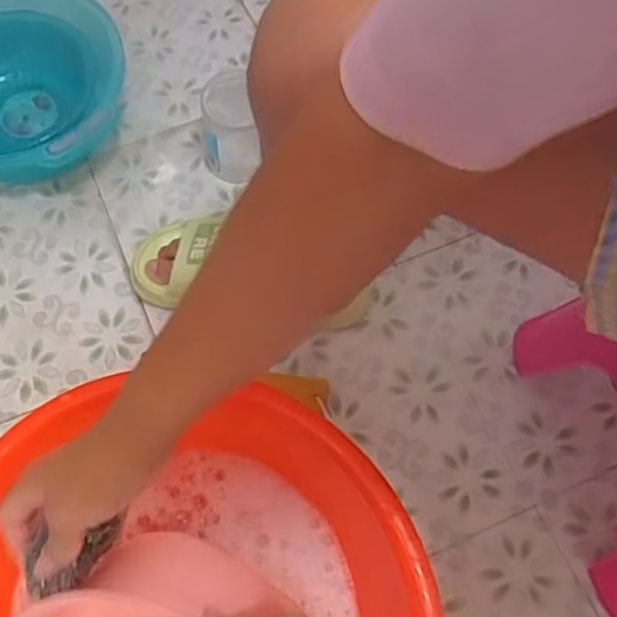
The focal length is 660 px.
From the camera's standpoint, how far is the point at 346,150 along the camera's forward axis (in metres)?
0.299

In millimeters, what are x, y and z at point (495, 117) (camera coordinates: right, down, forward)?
(69, -72, 253)

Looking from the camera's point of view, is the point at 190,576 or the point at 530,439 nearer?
the point at 190,576

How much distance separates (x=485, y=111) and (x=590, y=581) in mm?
616

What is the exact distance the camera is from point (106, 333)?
2.499 feet

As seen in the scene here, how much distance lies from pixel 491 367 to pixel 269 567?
0.360 m

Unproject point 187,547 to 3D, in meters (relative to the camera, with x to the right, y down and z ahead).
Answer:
(-0.082, 0.157, 0.439)

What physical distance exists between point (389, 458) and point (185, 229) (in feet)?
1.141

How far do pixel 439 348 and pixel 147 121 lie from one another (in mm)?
501

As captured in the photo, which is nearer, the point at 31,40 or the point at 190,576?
the point at 190,576

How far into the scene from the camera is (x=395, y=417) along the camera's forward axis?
0.755 metres

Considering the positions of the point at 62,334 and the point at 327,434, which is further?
the point at 62,334

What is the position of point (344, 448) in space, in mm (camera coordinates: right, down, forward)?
(25, 104, 506)

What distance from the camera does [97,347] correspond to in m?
0.754

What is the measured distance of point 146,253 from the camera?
778 millimetres

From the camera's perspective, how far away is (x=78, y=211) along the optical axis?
2.718 feet

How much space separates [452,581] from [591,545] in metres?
0.151

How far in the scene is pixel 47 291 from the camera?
0.775m

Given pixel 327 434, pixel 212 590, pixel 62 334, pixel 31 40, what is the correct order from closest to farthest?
pixel 212 590, pixel 327 434, pixel 62 334, pixel 31 40

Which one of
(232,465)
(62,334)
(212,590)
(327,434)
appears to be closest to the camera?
(212,590)

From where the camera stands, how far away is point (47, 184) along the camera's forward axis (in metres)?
0.846

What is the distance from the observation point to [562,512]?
2.422ft

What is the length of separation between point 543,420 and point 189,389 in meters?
0.545
